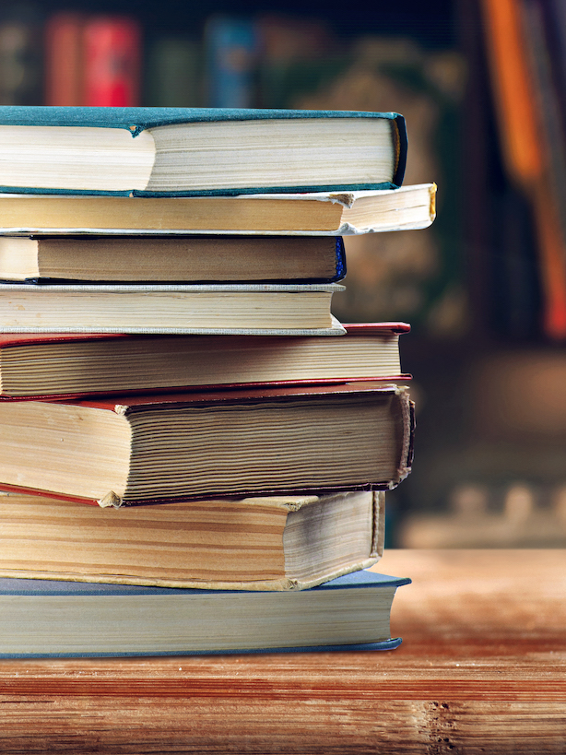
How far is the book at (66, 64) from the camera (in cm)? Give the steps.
Edge pixels: (64, 13), (64, 106)
Physical span ≈ 7.8 cm
Span in pixels = 106 - 13 = 93 px
Focal length ≈ 3110 px
Distance = focal length * physical span / span in pixels = 3110 * 7.8 / 93 = 260.8 cm
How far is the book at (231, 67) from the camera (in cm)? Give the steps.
Edge pixels: (230, 17), (230, 107)
Physical span ≈ 7.6 cm
Span in pixels = 107 - 17 = 90 px
Distance = focal length * physical span / span in pixels = 3110 * 7.6 / 90 = 262.6 cm
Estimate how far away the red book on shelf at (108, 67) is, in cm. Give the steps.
Edge pixels: (111, 17), (111, 106)
Physical span ≈ 7.5 cm
Span in pixels = 106 - 17 = 89 px
Distance = focal length * physical span / span in pixels = 3110 * 7.5 / 89 = 262.1 cm
